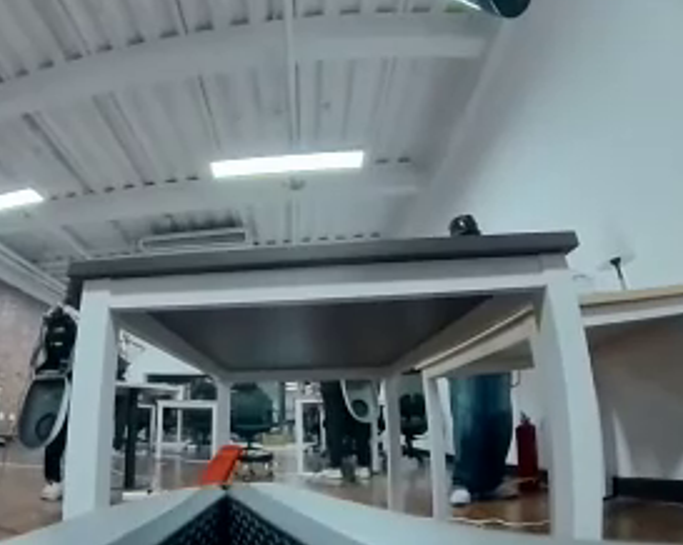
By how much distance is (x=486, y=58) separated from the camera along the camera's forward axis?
2.46 m

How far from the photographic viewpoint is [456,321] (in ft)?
2.79

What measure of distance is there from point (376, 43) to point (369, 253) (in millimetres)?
2255

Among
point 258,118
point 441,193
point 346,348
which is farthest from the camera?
point 441,193

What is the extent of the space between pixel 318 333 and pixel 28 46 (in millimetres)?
2827

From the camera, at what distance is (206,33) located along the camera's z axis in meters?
2.19

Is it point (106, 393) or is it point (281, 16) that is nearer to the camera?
point (106, 393)

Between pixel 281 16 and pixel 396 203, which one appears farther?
pixel 396 203

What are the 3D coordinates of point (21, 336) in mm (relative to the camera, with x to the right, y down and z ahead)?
(-4267, 864, 3872)

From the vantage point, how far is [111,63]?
2.05m

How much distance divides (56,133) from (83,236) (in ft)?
5.99

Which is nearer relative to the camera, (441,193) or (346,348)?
(346,348)

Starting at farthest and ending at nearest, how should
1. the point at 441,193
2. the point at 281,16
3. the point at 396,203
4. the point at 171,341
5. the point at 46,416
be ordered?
the point at 396,203, the point at 441,193, the point at 281,16, the point at 46,416, the point at 171,341

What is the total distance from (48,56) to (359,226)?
3863 millimetres

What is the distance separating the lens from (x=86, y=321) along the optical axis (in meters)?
0.48

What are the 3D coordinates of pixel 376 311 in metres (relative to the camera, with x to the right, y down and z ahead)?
(0.068, 0.073, 0.737)

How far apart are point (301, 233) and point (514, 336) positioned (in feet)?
13.44

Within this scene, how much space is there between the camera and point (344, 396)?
316.1 cm

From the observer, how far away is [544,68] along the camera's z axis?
2.05m

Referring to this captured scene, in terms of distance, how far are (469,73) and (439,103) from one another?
0.52 meters

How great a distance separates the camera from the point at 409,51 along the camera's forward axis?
237.6 cm

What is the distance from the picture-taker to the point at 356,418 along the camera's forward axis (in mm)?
3055

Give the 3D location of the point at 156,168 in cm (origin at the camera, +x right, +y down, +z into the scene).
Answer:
(-177.1, -106.2, 335.9)
